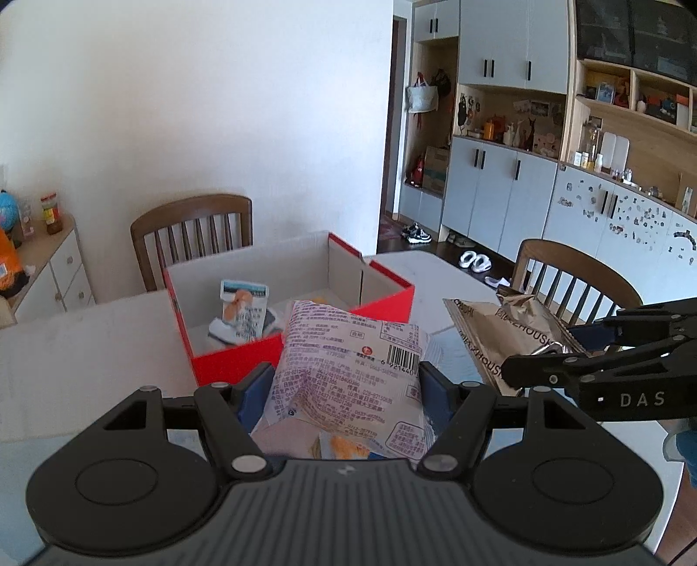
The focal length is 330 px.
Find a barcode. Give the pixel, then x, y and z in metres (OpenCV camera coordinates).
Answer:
[403, 359], at (0.025, 0.030, 0.138)

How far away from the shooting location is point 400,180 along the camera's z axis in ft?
10.223

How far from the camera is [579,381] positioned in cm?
11.0

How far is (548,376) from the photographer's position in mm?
138

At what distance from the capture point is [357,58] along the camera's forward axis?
1065mm

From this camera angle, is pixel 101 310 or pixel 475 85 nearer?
pixel 101 310

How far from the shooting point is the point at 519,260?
92.1 cm

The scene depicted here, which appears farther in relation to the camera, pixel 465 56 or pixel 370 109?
pixel 465 56

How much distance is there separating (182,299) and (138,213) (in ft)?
2.614

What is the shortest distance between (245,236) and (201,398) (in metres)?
1.154

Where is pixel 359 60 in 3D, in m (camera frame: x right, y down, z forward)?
(0.057, -0.922, 1.073)

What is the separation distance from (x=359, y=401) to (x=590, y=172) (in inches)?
83.64

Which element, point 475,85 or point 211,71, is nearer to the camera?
point 211,71

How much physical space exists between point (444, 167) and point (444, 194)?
0.235 meters

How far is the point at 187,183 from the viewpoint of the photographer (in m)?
1.033

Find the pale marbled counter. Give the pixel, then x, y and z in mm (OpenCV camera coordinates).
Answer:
[87, 340], at (-432, 85, 417)

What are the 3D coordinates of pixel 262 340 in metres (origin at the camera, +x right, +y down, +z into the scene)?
(-0.079, 0.048, 0.302)

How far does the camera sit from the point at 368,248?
5.124ft

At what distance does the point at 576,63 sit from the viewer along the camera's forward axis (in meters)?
1.265
